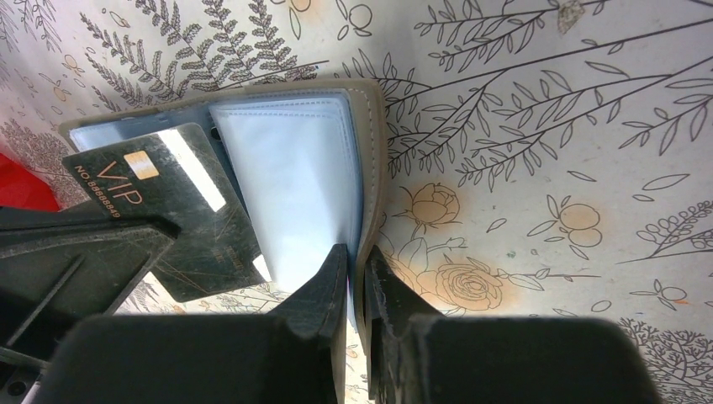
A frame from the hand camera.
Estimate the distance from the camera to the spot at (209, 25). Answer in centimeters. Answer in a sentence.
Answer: The depth is 12.5 cm.
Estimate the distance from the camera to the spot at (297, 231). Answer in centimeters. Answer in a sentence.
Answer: The depth is 15.6 cm.
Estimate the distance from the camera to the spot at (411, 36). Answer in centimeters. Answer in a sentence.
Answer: The depth is 9.8 cm.
